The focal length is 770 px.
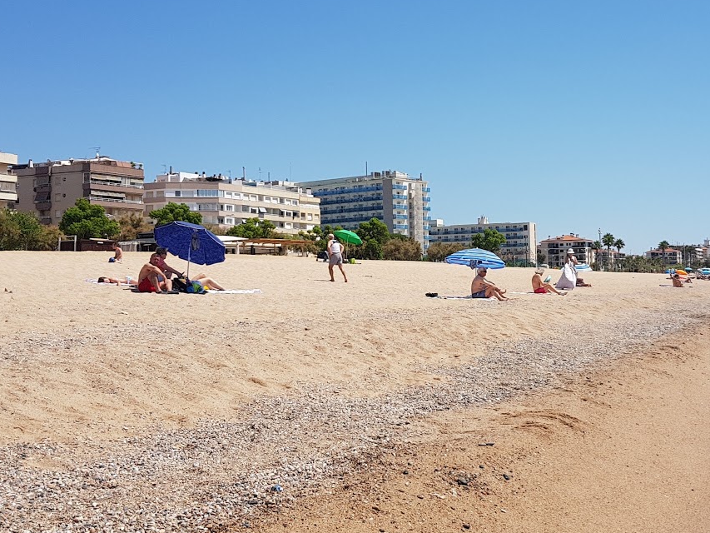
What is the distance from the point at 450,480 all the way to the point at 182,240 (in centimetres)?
1643

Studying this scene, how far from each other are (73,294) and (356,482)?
11.9 m

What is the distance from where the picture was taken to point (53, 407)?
23.5ft

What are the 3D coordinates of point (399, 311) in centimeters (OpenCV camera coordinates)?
(92, 90, 1563)

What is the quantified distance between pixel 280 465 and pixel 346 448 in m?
0.70

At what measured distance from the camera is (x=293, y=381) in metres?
9.04

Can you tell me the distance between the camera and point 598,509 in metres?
5.71

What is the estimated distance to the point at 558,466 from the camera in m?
6.51

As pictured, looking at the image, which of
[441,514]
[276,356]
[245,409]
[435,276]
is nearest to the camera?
[441,514]

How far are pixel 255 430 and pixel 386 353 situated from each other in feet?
13.6

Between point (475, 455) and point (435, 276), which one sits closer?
point (475, 455)

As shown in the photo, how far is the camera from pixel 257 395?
329 inches

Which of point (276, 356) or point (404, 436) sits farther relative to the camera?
point (276, 356)

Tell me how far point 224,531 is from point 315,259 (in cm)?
4103

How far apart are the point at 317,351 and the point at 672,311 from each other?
18499 mm

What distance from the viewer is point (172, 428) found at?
23.0ft

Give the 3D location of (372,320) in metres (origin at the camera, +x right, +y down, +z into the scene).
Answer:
(0.33, 0.93, 13.47)

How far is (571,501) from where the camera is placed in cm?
578

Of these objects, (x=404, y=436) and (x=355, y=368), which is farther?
(x=355, y=368)

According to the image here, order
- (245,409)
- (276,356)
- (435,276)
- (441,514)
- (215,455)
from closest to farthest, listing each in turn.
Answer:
(441,514) → (215,455) → (245,409) → (276,356) → (435,276)

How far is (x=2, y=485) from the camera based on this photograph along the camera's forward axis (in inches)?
208

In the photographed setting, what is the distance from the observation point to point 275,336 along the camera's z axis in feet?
36.5

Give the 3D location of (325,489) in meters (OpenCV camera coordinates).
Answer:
(-0.19, 1.56, 5.56)
